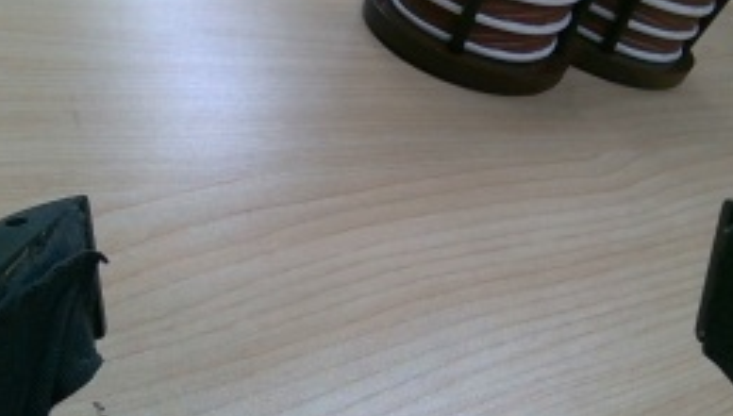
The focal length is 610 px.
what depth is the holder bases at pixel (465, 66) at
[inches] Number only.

10.7

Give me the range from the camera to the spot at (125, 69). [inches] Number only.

8.7

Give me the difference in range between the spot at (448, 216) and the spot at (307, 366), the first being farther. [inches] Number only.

2.3

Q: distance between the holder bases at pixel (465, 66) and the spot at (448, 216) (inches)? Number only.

3.6

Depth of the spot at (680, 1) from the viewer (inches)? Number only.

12.2

